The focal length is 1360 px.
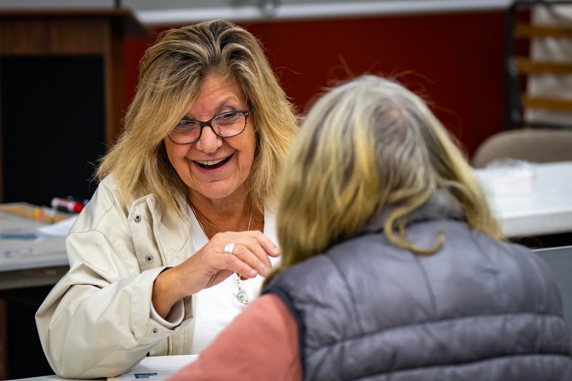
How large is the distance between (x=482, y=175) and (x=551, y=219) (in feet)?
3.72

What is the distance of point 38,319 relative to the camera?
3012 millimetres

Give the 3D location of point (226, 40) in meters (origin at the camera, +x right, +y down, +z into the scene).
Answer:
(-0.16, -0.40, 3.60)

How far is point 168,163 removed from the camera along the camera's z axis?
145 inches

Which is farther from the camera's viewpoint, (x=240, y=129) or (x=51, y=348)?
(x=240, y=129)

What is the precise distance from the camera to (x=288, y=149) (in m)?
3.72

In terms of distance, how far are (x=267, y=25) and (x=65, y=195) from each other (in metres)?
4.76

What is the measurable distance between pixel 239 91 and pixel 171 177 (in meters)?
0.33

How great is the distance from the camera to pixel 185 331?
3.28 m

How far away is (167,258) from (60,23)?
4777mm

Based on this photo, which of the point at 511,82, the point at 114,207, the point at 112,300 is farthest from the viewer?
the point at 511,82

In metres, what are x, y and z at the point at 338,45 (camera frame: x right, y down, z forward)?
(0.49, -1.34, 12.60)

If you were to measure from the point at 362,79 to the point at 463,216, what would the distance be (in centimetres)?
26

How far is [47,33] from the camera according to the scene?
7.92 metres

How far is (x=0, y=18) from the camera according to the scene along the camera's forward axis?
7812 millimetres

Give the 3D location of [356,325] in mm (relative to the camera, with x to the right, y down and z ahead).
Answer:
(92, 177, 1790)

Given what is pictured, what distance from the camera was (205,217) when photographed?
377cm

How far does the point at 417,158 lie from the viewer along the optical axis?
1959mm

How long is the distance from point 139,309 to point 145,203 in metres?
0.62

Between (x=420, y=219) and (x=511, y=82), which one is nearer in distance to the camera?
(x=420, y=219)

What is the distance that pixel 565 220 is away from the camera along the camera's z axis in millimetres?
4738

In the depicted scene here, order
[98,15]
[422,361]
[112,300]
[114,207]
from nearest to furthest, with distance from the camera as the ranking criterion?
[422,361] → [112,300] → [114,207] → [98,15]

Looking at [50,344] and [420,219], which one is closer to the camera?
[420,219]
